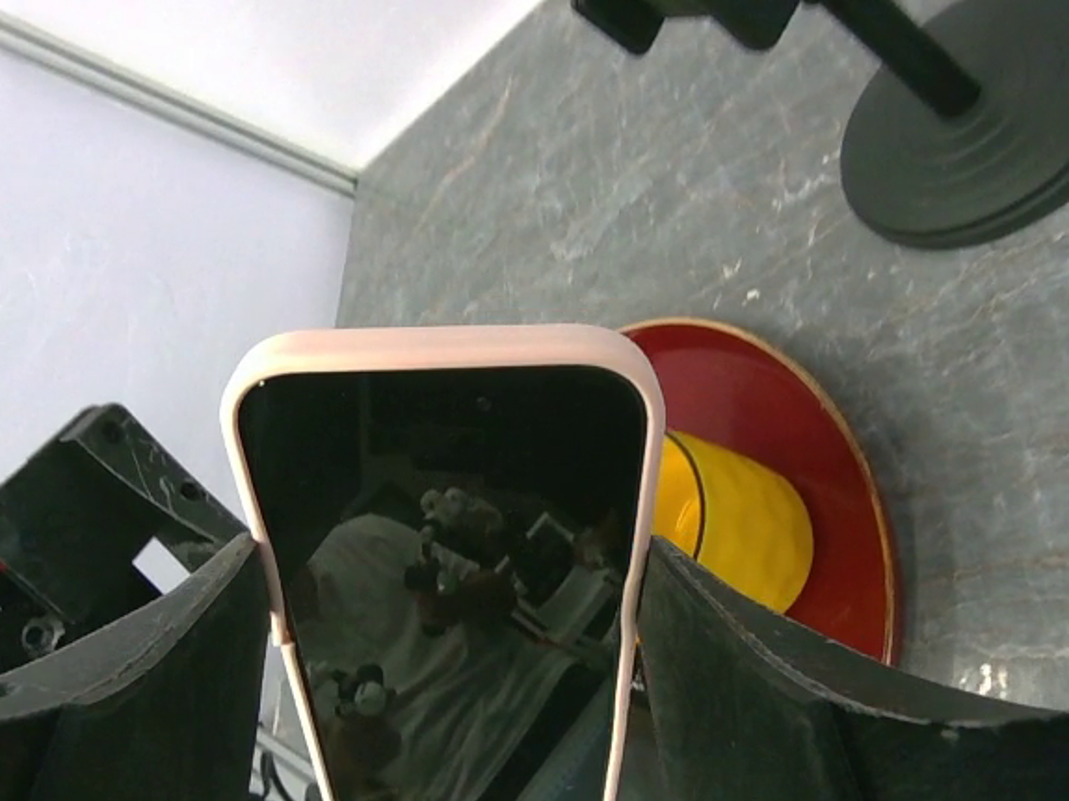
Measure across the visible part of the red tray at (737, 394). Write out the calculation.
True size ≈ 18.5 cm
Edges: (689, 318), (897, 642)
Apparent size = √((897 - 689)² + (642 - 318)²) = 385 px
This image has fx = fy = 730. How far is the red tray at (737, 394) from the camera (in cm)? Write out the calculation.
Distance = focal length × true size / apparent size = 730 × 18.5 / 385 = 35.1 cm
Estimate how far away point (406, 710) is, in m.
0.17
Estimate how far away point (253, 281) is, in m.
0.94
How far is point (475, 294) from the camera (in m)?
0.64
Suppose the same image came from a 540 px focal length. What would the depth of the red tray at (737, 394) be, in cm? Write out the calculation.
Distance = focal length × true size / apparent size = 540 × 18.5 / 385 = 25.9 cm
